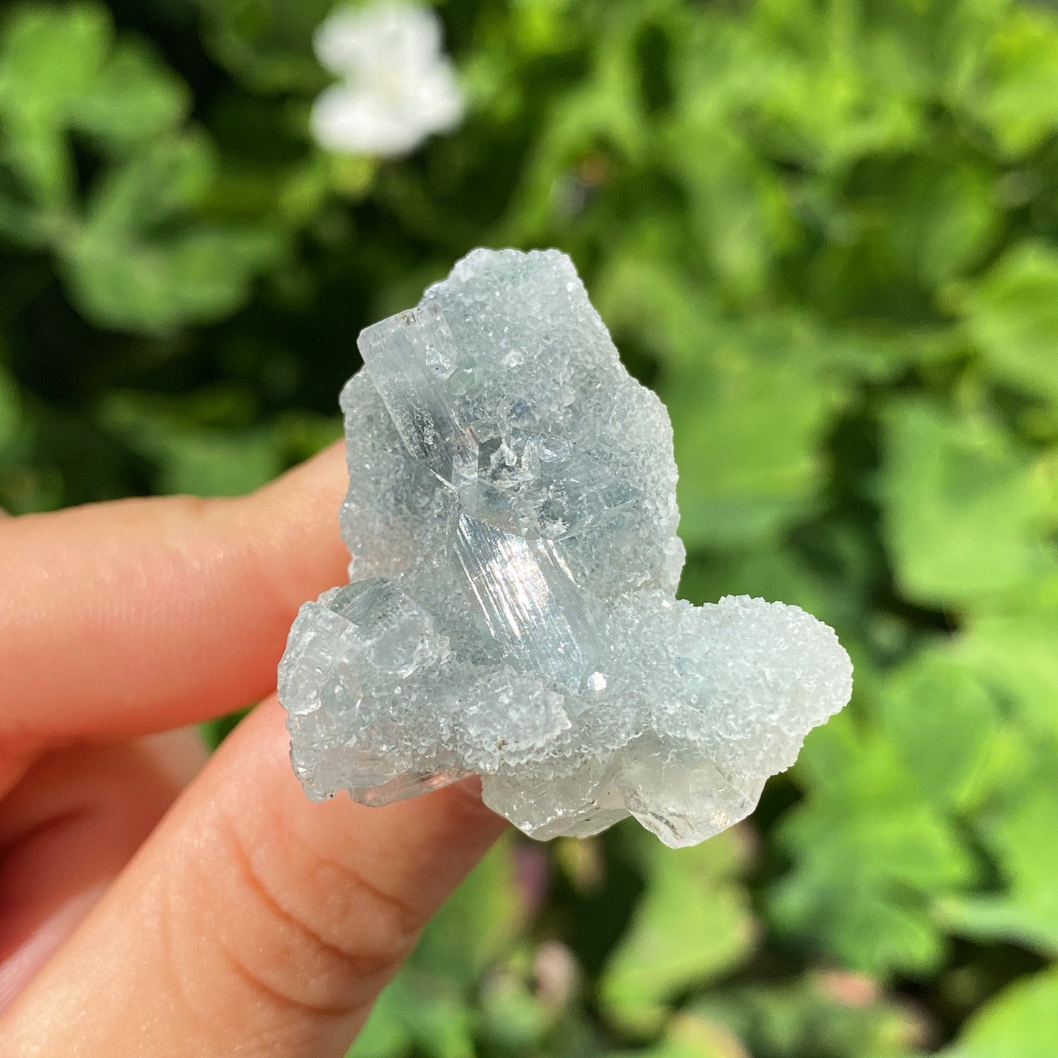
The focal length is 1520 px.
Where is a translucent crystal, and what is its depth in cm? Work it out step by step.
Location: (534, 584)
Edge pixels: (402, 313), (668, 842)
Span in pixels = √((668 − 402)² + (842 − 313)²) = 592 px
True span ≈ 3.9 cm
Distance = focal length × true span / span in pixels = 1520 × 3.9 / 592 = 10.0 cm
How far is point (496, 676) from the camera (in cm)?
9.7
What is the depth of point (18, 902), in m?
0.117
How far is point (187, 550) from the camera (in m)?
0.118
